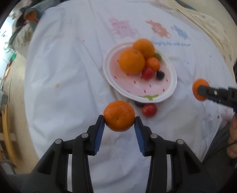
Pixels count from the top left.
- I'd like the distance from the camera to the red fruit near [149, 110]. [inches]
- Approximately 6.8 inches.
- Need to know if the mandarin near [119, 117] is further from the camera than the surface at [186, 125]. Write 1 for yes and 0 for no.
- 0
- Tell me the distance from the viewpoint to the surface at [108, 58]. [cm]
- 21.5 centimetres.
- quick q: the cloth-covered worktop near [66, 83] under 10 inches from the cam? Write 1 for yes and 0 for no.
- 1
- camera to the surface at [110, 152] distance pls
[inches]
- About 6.0 inches.
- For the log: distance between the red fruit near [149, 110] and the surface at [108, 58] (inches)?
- My estimate is 6.1 inches.
